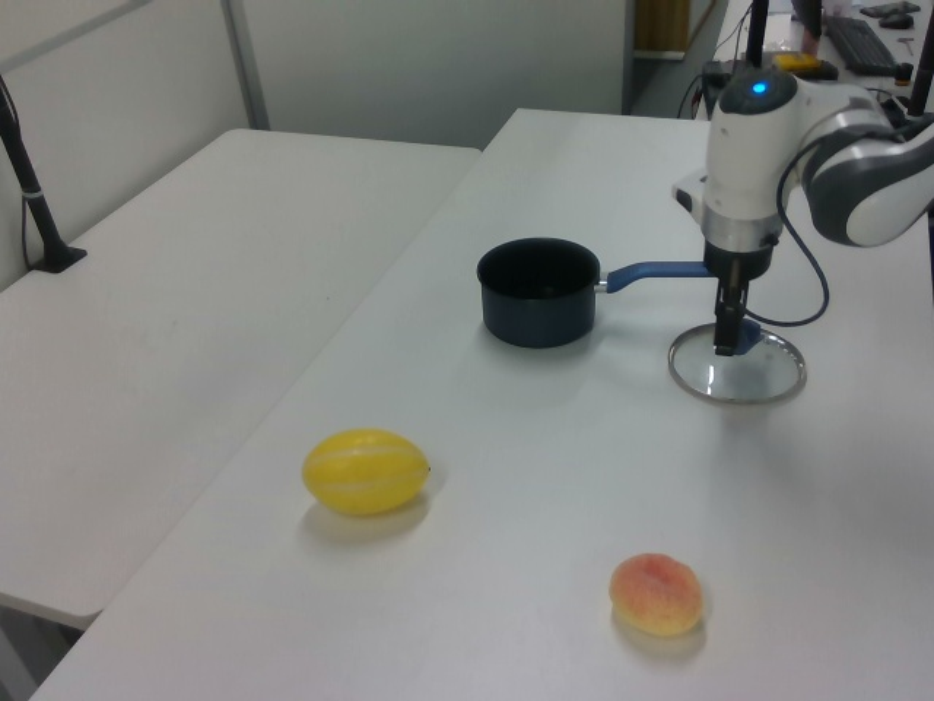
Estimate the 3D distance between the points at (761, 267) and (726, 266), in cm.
4.0
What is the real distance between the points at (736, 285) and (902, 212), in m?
0.224
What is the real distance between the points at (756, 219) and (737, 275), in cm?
9.0
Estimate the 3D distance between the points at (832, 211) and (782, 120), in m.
0.097
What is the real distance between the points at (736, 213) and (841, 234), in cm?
11.6
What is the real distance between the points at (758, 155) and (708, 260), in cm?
17.4
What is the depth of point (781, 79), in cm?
84.6
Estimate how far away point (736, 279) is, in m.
1.000
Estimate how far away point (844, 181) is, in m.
0.813
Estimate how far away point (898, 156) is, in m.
0.797
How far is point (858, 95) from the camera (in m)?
0.870
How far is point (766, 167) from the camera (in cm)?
86.8
